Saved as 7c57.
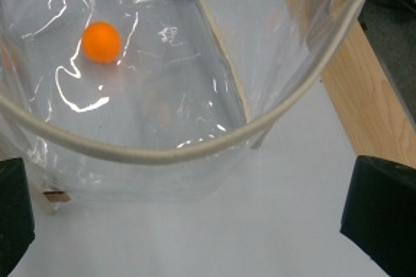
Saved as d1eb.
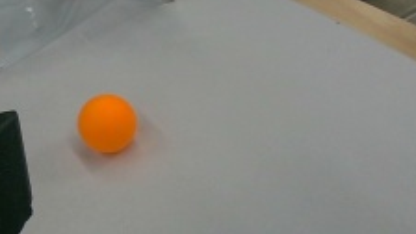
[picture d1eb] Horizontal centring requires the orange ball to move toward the right.
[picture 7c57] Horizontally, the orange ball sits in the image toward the left.
